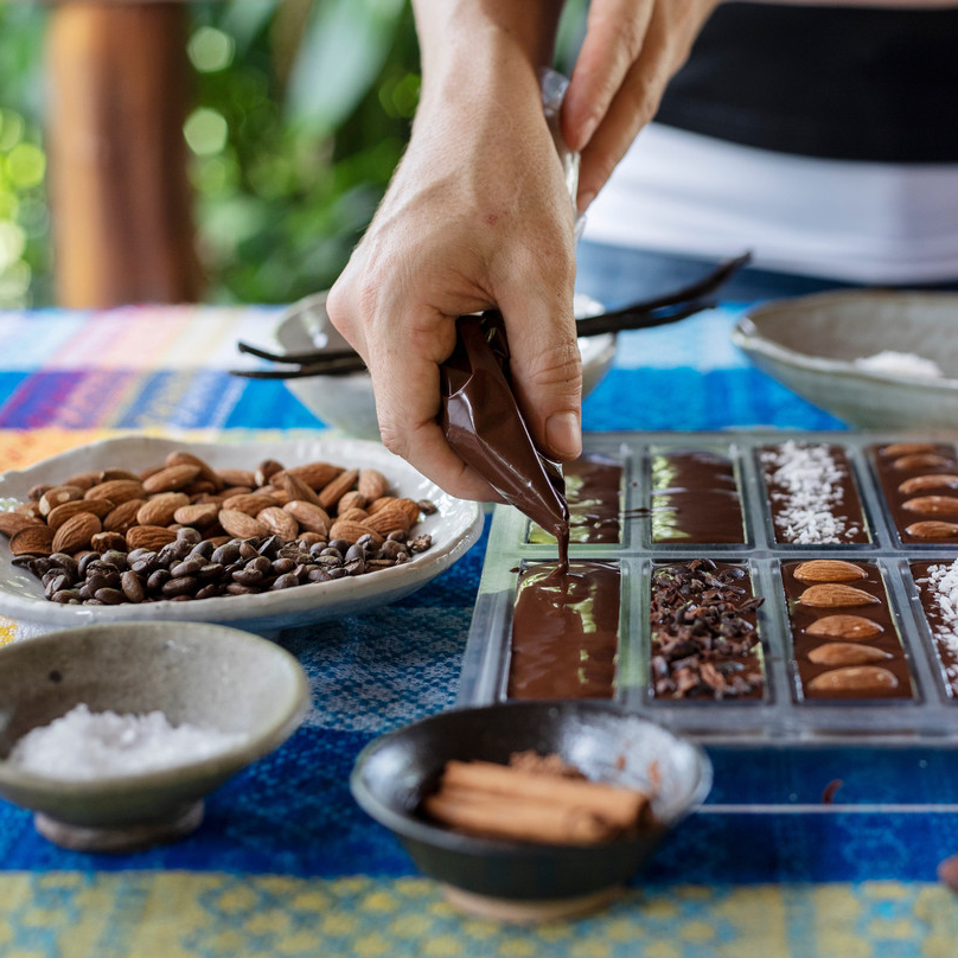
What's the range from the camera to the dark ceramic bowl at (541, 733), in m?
0.482 m.
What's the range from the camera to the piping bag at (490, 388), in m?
0.558 m.
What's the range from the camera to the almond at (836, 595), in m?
0.554 m.
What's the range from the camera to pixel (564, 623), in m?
0.541 m.
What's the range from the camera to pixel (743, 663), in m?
0.517 m.
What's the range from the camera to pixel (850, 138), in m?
0.888 m.
